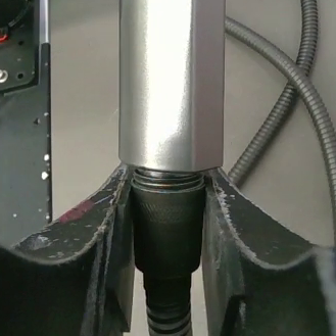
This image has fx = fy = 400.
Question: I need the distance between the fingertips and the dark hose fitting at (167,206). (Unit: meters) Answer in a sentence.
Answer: The distance separating the dark hose fitting at (167,206) from the fingertips is 0.036m.

